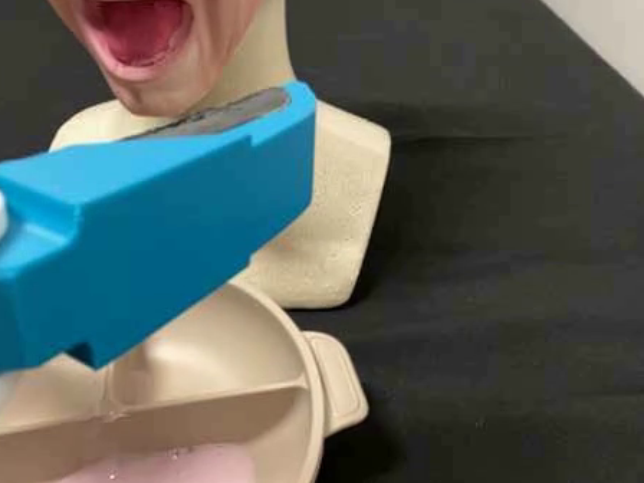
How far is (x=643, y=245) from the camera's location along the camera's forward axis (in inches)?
15.74

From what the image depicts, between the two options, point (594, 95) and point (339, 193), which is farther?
point (594, 95)

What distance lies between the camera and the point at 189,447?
0.904 ft

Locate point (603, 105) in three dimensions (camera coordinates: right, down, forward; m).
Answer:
(0.250, -0.122, 0.546)

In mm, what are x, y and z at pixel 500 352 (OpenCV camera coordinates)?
(95, 59, 335)

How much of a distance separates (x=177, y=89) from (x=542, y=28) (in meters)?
0.560

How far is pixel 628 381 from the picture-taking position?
32.0 cm

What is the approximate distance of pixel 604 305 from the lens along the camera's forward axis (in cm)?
36.0

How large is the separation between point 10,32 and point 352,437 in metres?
0.642

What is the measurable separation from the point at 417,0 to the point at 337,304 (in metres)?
0.557

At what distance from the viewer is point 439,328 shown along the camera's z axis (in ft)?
1.140

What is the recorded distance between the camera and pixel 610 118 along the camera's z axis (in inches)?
20.84

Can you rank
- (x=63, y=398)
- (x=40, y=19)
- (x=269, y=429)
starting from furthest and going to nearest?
(x=40, y=19), (x=63, y=398), (x=269, y=429)

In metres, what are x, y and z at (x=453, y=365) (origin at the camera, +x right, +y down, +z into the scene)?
(0.069, 0.065, 0.329)

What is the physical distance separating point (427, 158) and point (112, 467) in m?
0.319

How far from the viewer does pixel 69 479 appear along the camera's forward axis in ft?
0.877

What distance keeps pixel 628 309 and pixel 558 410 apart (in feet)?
0.292

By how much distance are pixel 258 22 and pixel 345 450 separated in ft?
0.700

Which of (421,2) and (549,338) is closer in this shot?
(549,338)

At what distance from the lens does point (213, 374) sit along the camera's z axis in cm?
31.5

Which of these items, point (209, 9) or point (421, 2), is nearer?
point (209, 9)

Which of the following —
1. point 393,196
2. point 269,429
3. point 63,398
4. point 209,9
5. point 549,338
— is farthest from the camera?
point 393,196

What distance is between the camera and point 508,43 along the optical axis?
663 mm
